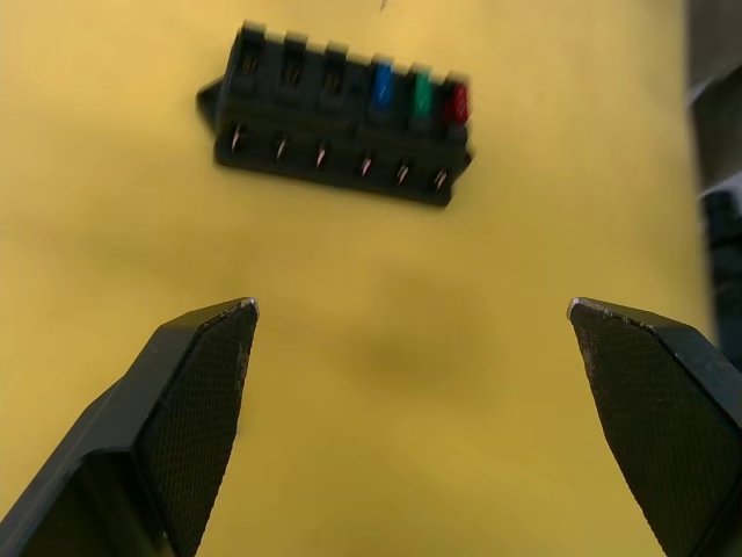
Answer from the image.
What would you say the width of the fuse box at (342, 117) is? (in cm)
approx. 4.7 centimeters
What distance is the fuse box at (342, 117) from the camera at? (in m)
approx. 0.156 meters
